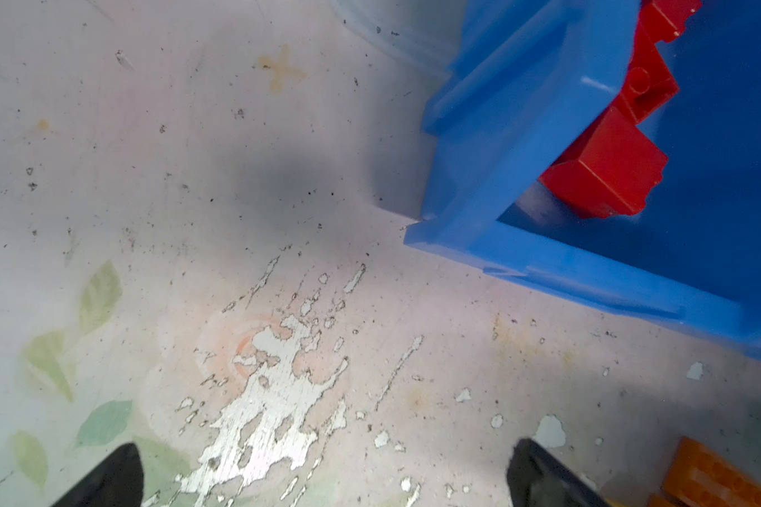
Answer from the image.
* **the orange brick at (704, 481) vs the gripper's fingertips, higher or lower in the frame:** Lower.
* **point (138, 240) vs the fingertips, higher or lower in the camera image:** Higher.
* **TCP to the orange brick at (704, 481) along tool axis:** 6 cm.
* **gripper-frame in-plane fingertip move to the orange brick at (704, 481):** Right by 21 cm; down by 12 cm.
